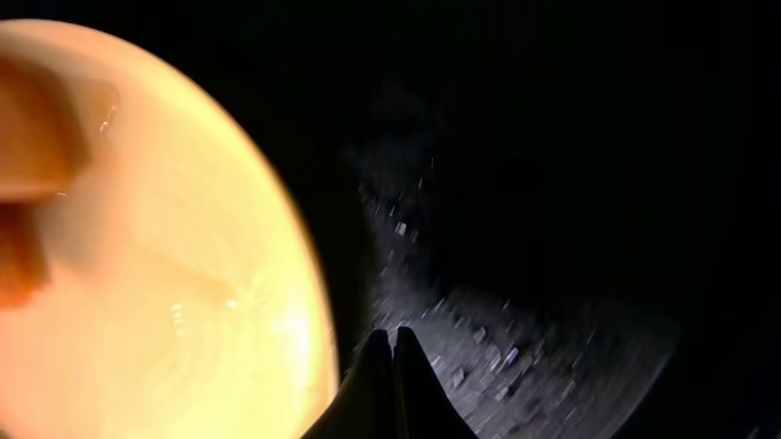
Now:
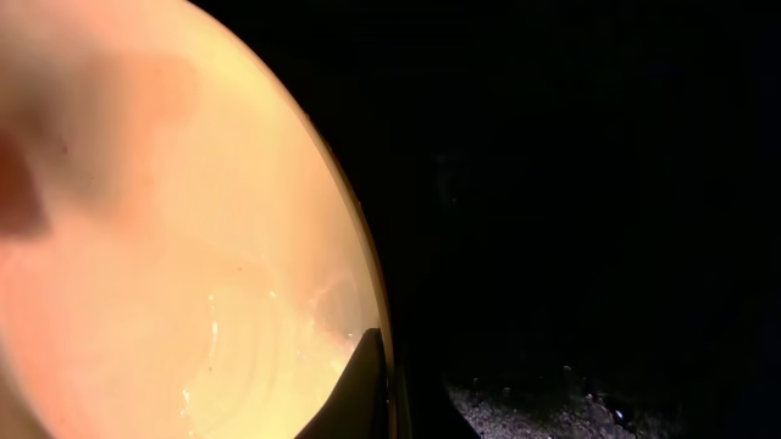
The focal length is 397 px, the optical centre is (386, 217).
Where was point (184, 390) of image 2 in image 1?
[121, 376]
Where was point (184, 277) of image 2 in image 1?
[126, 280]
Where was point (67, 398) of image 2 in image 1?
out of view
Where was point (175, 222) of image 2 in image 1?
[119, 232]
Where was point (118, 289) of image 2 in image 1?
[59, 287]
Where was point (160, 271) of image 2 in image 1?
[102, 273]
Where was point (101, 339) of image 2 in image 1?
[39, 331]
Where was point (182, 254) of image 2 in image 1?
[125, 260]
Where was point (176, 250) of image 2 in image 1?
[119, 256]
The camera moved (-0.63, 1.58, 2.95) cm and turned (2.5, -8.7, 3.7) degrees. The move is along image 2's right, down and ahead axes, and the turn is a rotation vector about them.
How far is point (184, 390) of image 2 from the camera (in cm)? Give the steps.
In image 1: (121, 376)
Lens distortion: small
Corrected for the turn = (121, 376) rotated by (-2.5, 8.7, -3.7) degrees = (207, 396)
Shift in x = 207 - 184 = 23 px
Pixels from centre = 207 - 386 = -179 px
Depth = (focal length · move right - pixels from centre · move ahead) / shift = (397 · (-0.63) - (-179) · 2.95) / 23 = (-250.11 - (-528.05)) / 23 = 277.94 / 23 = 12.1 cm
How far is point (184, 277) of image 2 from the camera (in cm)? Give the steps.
In image 1: (126, 280)
Lens distortion: small
Corrected for the turn = (126, 280) rotated by (-2.5, 8.7, -3.7) degrees = (208, 306)
Shift in y = 306 - 277 = 29 px
Pixels from centre = 306 - 217 = 89 px
Depth = (focal length · move down - pixels from centre · move ahead) / shift = (397 · 1.58 - 89 · 2.95) / 29 = (627.26 - 262.55) / 29 = 364.71 / 29 = 12.6 cm
